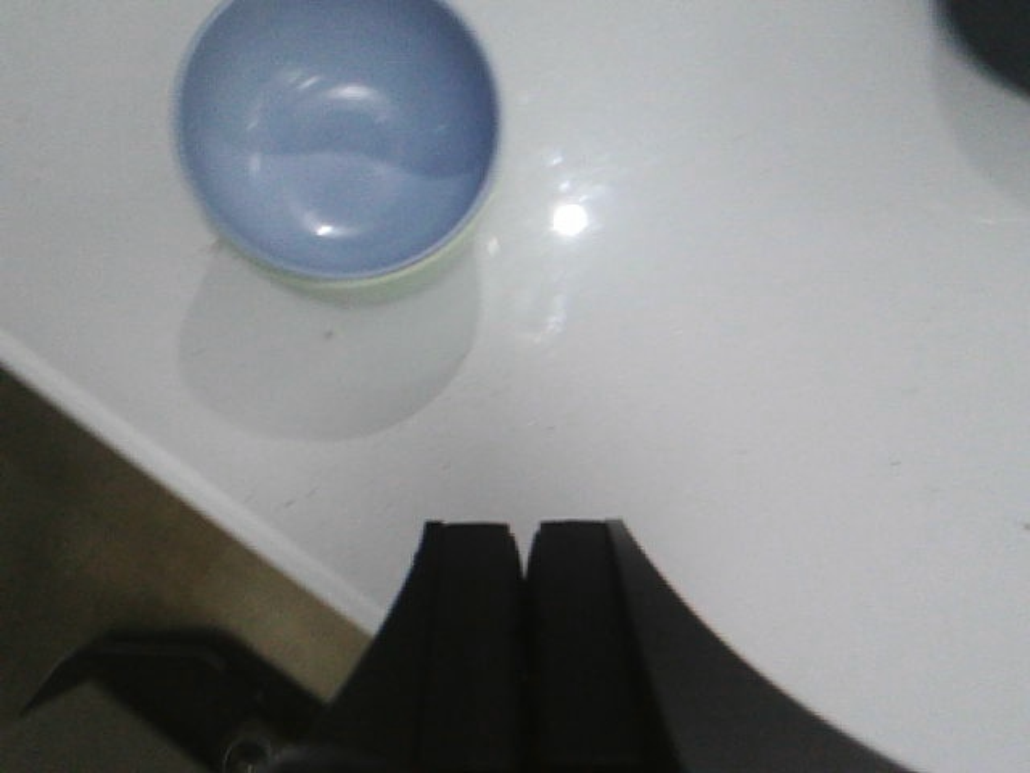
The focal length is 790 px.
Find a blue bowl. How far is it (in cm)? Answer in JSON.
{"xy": [338, 119], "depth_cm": 39.7}
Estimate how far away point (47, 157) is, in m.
0.413
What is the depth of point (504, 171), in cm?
42.5
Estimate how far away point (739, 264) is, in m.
0.409
